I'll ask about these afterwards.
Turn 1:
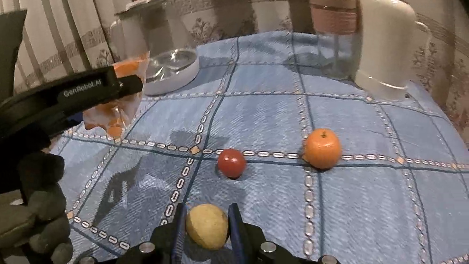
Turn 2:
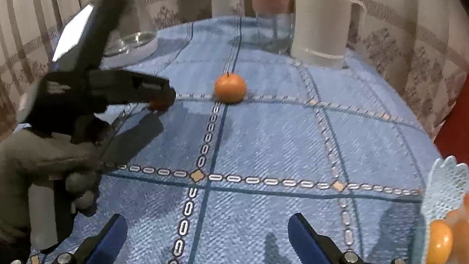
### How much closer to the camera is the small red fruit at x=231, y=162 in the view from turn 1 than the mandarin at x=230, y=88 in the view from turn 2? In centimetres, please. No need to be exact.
4 centimeters.

